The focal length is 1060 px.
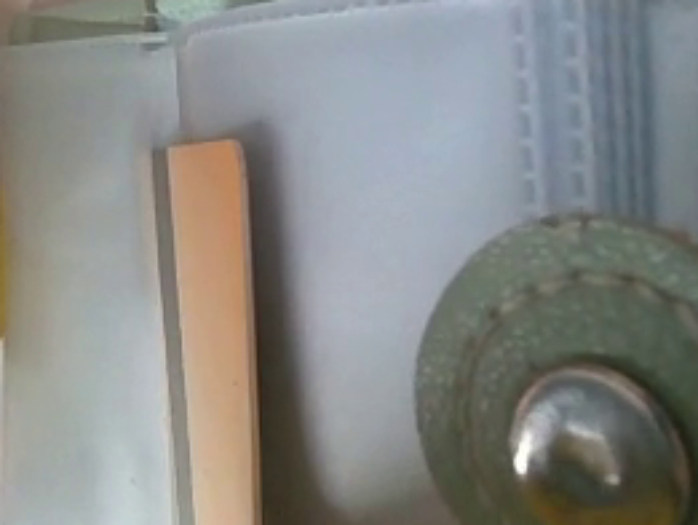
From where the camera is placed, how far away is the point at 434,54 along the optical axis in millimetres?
74

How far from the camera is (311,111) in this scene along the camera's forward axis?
0.286 feet

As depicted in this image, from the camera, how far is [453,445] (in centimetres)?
6.1

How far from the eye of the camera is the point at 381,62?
0.259ft

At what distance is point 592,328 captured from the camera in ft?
0.177

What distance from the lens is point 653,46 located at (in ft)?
0.205

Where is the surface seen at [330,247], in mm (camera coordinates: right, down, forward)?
(-2, -1, 87)

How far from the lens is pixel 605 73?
0.208ft

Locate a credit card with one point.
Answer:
(217, 368)

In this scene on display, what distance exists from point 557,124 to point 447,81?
0.034ft

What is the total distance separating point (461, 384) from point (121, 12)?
99 mm

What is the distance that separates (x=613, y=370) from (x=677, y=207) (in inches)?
0.54

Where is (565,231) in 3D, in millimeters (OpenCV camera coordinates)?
(11, -2, 55)

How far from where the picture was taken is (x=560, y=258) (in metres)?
0.055
